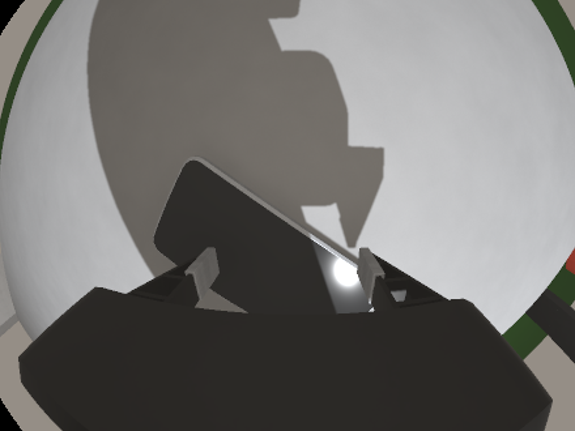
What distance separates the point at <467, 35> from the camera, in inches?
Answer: 3.1 inches
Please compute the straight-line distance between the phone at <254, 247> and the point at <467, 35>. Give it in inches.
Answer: 8.3 inches
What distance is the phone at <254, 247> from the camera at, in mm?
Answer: 123 millimetres
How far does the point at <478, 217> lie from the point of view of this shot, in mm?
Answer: 114 millimetres
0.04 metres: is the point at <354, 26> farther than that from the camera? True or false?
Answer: true
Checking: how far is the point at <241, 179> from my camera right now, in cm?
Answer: 12.1 centimetres
